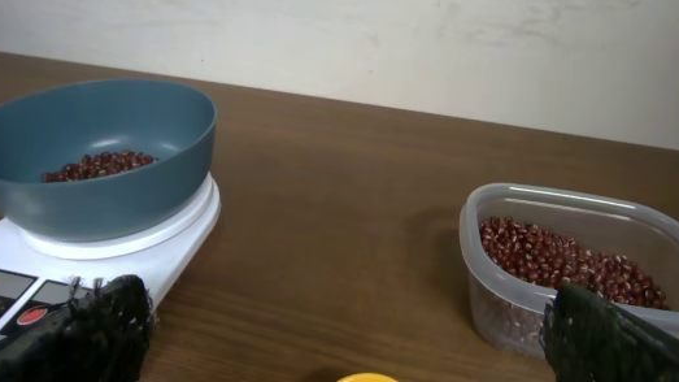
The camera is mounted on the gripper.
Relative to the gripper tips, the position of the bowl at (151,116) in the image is higher.
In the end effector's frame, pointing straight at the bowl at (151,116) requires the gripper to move down.
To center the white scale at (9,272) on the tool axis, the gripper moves 234 mm to the left and 124 mm down.
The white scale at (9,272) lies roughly 304 mm from the fingertips.
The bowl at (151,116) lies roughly 352 mm from the fingertips.
